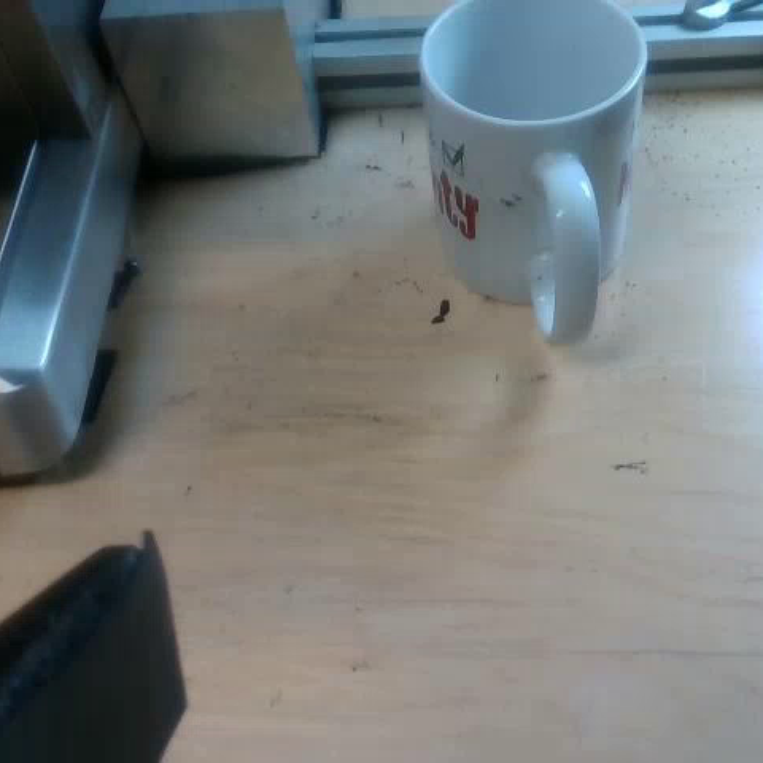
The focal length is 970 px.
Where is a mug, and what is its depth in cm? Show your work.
Position in the image: (493, 205)
Opposite edges: (431, 171), (631, 171)
Size in the image = 631 - 431 = 200 px
Real size: about 7.8 cm
Depth = focal length * real size / size in the image = 970 * 7.8 / 200 = 37.8 cm
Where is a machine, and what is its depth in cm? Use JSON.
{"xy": [26, 320], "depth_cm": 35.3}
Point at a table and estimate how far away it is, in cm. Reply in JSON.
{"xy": [423, 477], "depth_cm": 36.7}
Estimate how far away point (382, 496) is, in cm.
36.3
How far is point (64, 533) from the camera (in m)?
0.360
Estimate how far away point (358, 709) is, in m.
0.317
